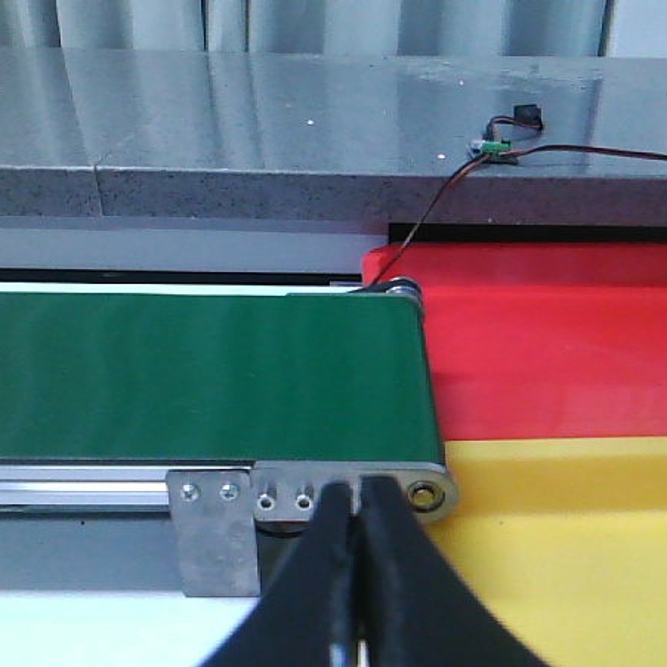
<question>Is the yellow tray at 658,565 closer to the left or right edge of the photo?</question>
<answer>Right.</answer>
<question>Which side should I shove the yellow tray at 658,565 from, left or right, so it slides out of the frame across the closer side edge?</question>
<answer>Left.</answer>
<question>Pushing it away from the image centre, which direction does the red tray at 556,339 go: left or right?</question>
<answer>Right.</answer>
